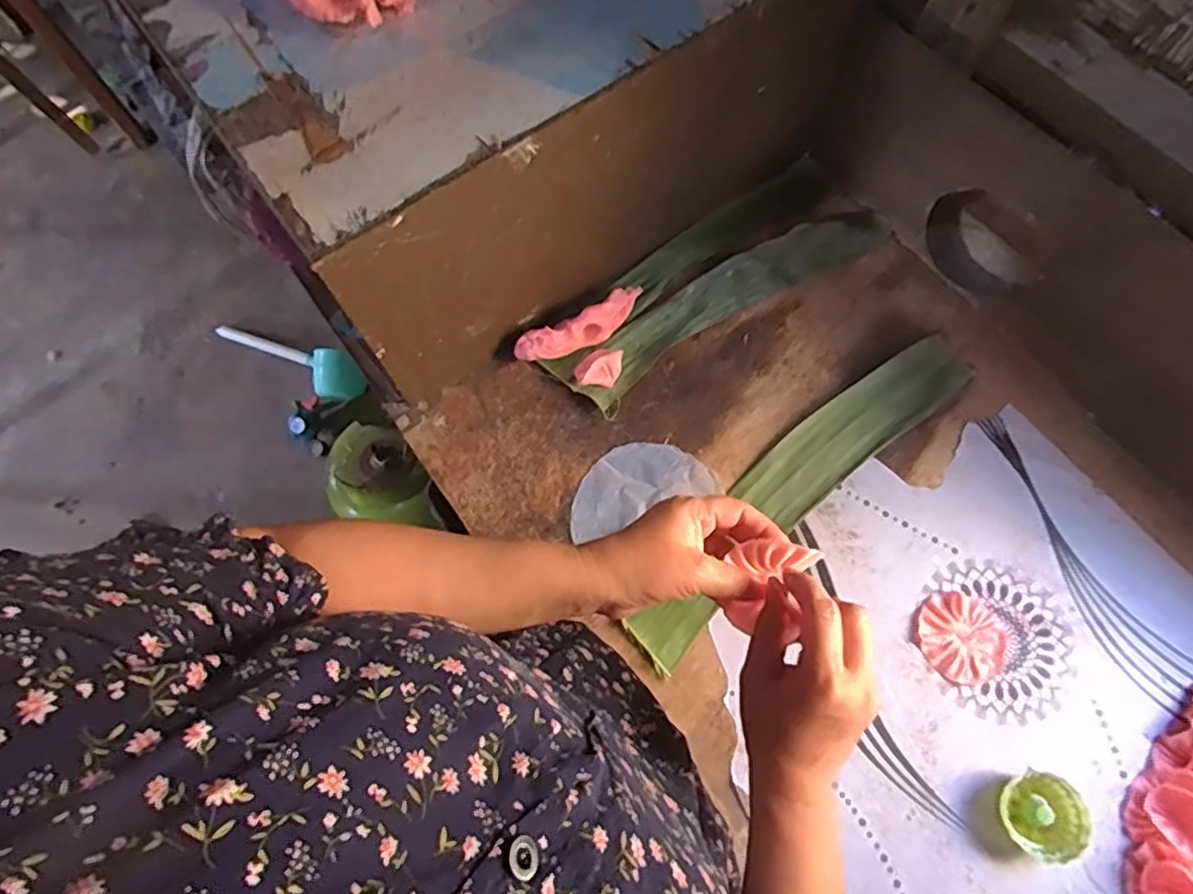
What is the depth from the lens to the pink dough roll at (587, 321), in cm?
65.9
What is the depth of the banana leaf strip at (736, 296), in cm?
68.8
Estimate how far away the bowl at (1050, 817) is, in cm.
51.3
